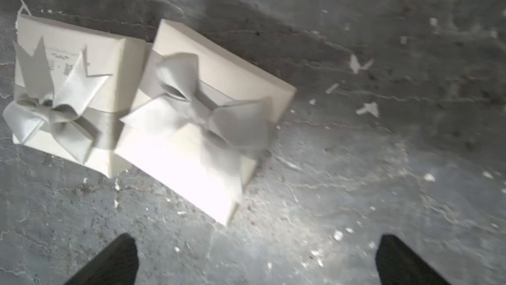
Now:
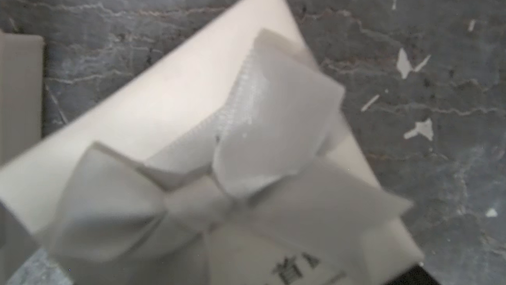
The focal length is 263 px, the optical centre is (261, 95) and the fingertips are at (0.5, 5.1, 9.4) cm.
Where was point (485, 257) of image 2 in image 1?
[427, 212]
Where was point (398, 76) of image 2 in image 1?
[351, 72]
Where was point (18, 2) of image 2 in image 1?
[151, 28]
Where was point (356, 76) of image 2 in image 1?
[323, 71]
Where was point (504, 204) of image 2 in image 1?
[440, 171]
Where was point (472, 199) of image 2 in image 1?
[411, 164]
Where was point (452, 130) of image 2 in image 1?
[392, 111]
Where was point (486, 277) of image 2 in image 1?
[428, 229]
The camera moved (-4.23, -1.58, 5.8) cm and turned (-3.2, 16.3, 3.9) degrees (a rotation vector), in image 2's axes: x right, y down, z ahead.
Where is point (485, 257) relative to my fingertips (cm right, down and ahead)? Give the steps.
Same point in image 1: (427, 212)
Lens distortion: small
Corrected for the turn = (427, 212) rotated by (3.2, -16.3, -3.9) degrees = (340, 174)
Parallax in x = 340 - 485 = -145 px
Pixels from centre = 340 - 261 = 79 px
Depth = (focal length * move right - pixels from centre * move ahead) / parallax = (263 * (-4.23) - 79 * 5.8) / (-145) = (-1112.49 - 458.2) / (-145) = -1570.69 / (-145) = 10.8 cm
Right of the camera ≈ 9.3 cm
Down from the camera ≈ 6.2 cm
From the fingertips = (right, down, depth) - fingertips = (9.3, 6.2, 10.8) - (0.5, 5.1, 9.4) = (8.8, 1.1, 1.4) cm
Would the fingertips close on that exact spot? no
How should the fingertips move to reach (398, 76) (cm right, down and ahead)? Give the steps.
Same point in image 1: (351, 72)
Lens distortion: small
Corrected for the turn = (351, 72) rotated by (3.2, -16.3, -3.9) degrees = (271, 55)
Parallax in x = 271 - 398 = -127 px
Pixels from centre = 271 - 261 = 10 px
Depth = (focal length * move right - pixels from centre * move ahead) / parallax = (263 * (-4.23) - 10 * 5.8) / (-127) = (-1112.49 - 58) / (-127) = -1170.49 / (-127) = 9.2 cm
Right of the camera = (x - centre x) * depth / focal length = (398 - 261) * 9.2 / 263 = 4.8 cm
Down from the camera = (y - centre y) * depth / focal length = (76 - 95) * 9.2 / 263 = -0.7 cm
From the fingertips = (right, down, depth) - fingertips = (4.8, -0.7, 9.2) - (0.5, 5.1, 9.4) = (4.3, -5.8, -0.2) cm
Would the fingertips close on that exact spot? no
